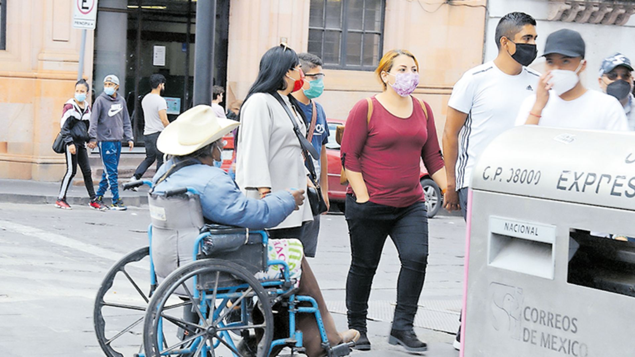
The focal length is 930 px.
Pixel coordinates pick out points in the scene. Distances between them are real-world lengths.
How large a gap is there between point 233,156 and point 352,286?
213 inches

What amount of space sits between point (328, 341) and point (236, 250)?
809mm

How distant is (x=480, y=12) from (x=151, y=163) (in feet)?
28.2

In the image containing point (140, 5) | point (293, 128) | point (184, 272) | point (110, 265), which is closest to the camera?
point (184, 272)

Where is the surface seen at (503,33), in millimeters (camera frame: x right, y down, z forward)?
(1092, -852, 5453)

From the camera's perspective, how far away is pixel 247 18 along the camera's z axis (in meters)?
17.5

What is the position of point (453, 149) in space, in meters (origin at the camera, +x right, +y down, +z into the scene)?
(0.81, -0.18, 5.57)

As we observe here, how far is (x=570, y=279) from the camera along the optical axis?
104 inches

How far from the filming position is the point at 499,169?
279 centimetres

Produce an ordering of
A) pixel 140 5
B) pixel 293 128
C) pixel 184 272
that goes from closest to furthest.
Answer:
pixel 184 272
pixel 293 128
pixel 140 5

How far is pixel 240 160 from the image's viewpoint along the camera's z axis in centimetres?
530

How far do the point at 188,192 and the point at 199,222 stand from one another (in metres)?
0.17

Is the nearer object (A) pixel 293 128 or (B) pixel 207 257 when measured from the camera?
(B) pixel 207 257

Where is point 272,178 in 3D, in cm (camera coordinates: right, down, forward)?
(-26, 0, 534)

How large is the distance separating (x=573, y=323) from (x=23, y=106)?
14.4m

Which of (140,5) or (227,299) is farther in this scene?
(140,5)

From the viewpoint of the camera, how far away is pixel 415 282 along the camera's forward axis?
5.64 m

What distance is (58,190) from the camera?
14398 millimetres

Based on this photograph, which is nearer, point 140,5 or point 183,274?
point 183,274

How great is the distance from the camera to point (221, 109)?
14.5 metres

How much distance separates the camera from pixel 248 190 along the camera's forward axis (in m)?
5.18

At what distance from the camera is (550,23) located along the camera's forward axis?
20.5 m

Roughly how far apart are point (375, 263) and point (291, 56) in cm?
141
